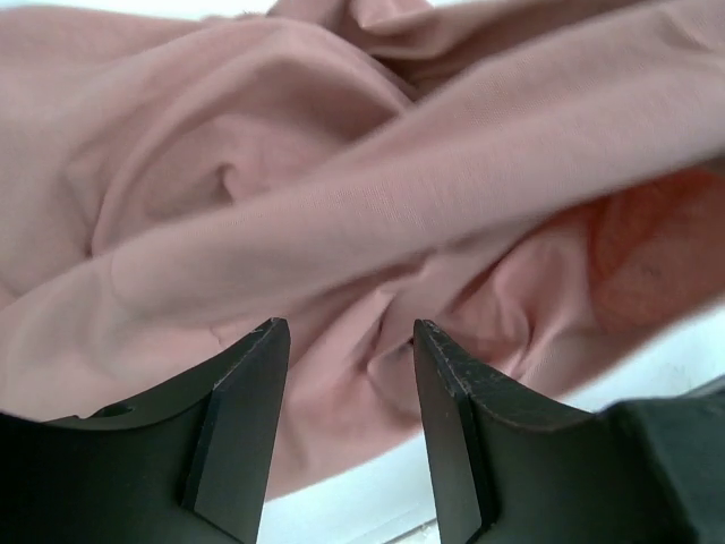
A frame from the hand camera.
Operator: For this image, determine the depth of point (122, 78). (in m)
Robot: About 0.201 m.
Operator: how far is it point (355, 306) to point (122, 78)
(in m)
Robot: I'd say 0.155 m.
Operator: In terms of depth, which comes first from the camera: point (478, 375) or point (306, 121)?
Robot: Point (478, 375) is nearer the lens.
